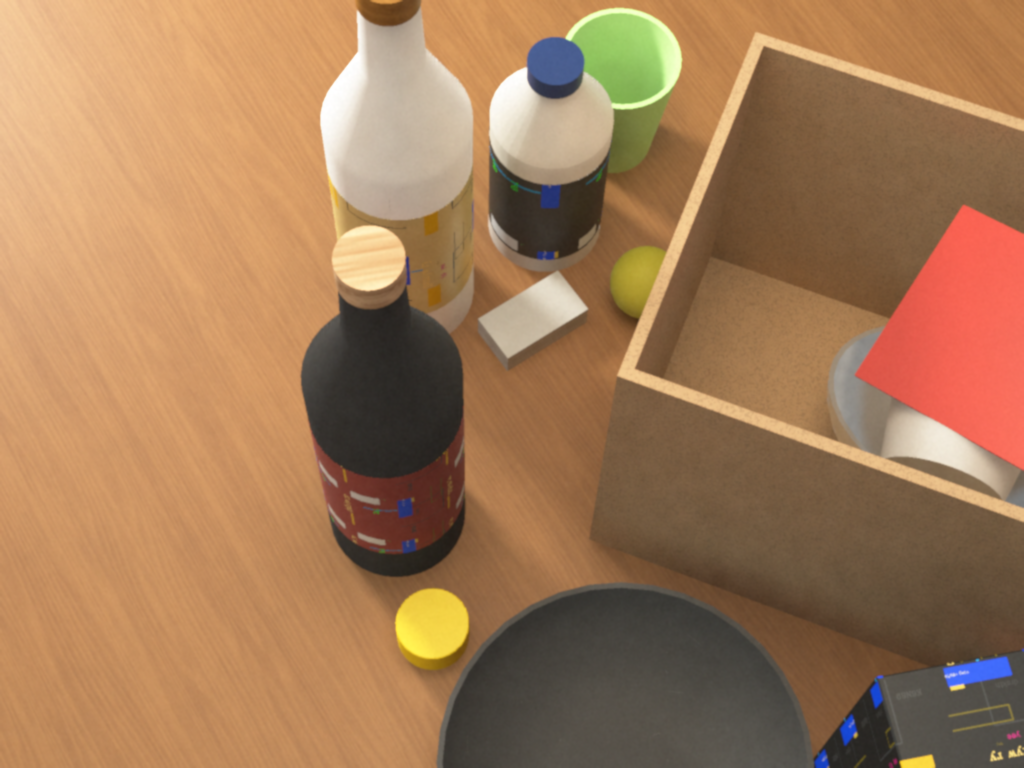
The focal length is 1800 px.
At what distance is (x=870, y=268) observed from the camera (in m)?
1.021

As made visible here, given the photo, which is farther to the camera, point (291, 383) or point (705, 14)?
point (705, 14)

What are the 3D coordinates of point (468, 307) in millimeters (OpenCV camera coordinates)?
(-26, -45, 1058)

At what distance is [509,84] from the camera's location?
0.973 metres

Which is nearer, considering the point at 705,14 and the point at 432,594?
the point at 432,594

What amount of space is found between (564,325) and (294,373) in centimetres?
15.9

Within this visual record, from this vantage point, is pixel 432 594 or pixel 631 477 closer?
pixel 631 477

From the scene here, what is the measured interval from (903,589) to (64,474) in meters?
0.467

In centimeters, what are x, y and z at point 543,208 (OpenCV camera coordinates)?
(1.8, -9.8, 100.5)

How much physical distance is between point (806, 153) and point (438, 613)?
0.313 m

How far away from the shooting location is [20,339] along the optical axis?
1.049 m

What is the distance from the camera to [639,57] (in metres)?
1.074

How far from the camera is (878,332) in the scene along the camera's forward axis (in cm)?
100.6

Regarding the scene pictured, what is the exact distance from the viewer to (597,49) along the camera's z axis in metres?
1.070

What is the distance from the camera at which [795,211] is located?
99.9 cm

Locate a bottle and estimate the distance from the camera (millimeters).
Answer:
(548, 159), 963 millimeters

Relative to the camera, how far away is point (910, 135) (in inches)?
35.37

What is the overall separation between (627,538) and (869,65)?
1.201ft
